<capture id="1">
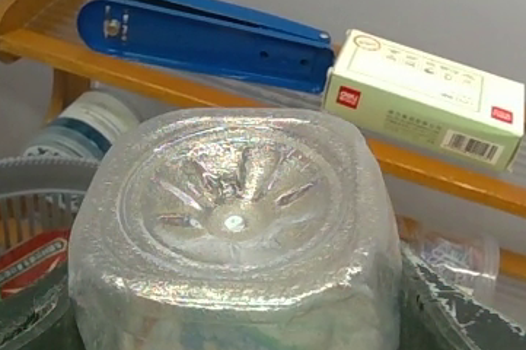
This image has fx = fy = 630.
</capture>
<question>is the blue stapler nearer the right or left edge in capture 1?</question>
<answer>left</answer>
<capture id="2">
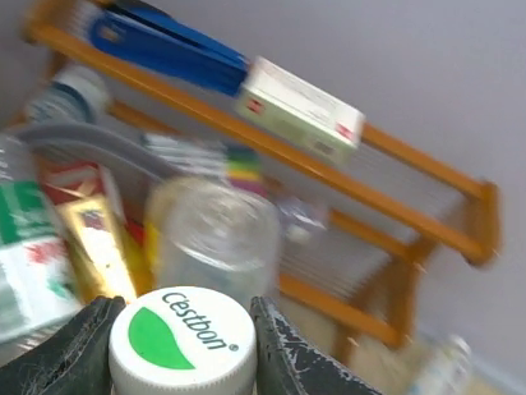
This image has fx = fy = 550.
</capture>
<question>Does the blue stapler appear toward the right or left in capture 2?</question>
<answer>left</answer>
